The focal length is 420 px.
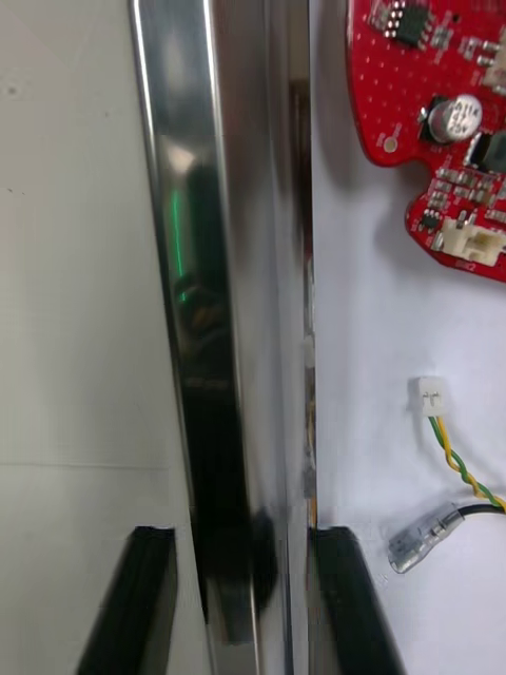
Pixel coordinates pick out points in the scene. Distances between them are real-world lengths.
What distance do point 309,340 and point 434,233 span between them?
3.2 centimetres

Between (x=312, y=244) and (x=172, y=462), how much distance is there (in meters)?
0.066

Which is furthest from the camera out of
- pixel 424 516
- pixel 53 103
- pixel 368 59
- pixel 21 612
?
pixel 21 612

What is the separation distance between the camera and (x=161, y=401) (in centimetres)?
10.4

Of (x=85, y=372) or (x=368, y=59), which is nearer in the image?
(x=368, y=59)

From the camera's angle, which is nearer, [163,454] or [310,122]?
[310,122]

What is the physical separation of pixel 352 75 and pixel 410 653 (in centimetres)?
14.9

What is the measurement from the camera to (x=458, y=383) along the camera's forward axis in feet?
0.303

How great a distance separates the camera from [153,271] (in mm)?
93

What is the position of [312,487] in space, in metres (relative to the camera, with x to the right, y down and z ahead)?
(0.017, 0.038, 0.104)

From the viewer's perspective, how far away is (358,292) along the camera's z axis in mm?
88

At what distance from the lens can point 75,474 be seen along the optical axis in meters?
0.112

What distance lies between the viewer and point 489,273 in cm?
7.7

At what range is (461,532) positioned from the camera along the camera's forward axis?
0.105 metres

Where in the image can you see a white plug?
[431, 397]

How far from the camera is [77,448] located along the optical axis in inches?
4.30

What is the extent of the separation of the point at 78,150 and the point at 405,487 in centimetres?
10.7

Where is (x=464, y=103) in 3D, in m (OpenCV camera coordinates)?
(0.033, -0.035, 0.062)
